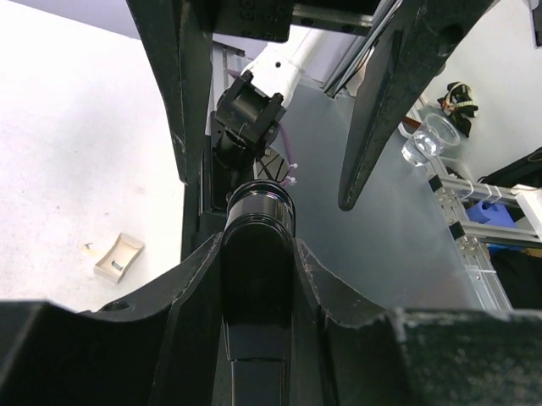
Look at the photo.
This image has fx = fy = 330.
The camera sees the spot at pixel (275, 96) at a depth of 40.3 cm.
The 3D distance between the spot at pixel (80, 189) and the spot at pixel (415, 96) comes to 41.1 cm.
The distance between the lens and the spot at pixel (359, 52) is 67.1 cm.
The camera sees the spot at pixel (349, 232) at a depth of 56.7 cm.
The distance from the spot at pixel (504, 175) to the spot at pixel (359, 52) is 169.0 cm.
From the spot at pixel (275, 96) to the spot at pixel (349, 232) it is 27.3 cm.
